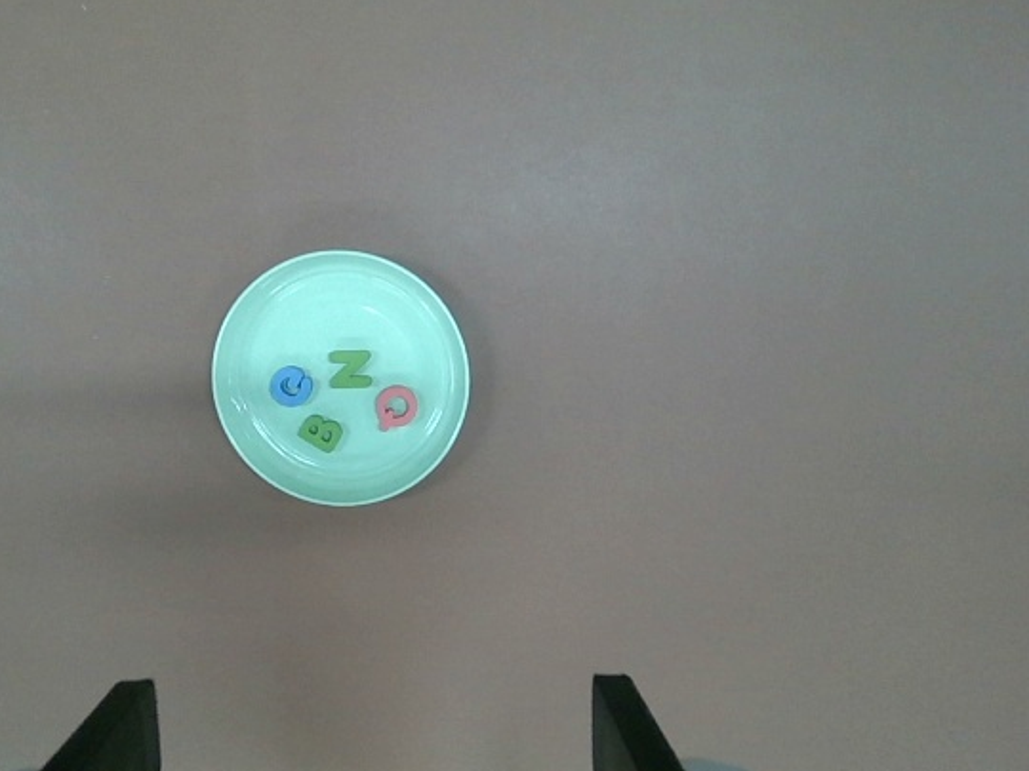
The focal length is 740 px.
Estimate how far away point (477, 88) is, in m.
0.544
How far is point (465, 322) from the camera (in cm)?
57.9
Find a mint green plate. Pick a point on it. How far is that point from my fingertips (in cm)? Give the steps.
Where the fingertips would meet: pixel (374, 690), depth ~ 16.4 cm
Mint green plate: pixel (340, 366), depth ~ 58.6 cm
Ahead = object depth - fingertip depth = 58.6 - 16.4 = 42.2 cm
Right of the fingertips ~ -5.5 cm
Down from the fingertips ~ -10.4 cm
Straight-line distance = sqrt(ahead**2 + right**2 + down**2) = sqrt(42.2**2 + (-5.5)**2 + (-10.4)**2) = 43.8 cm
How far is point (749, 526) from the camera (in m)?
0.606
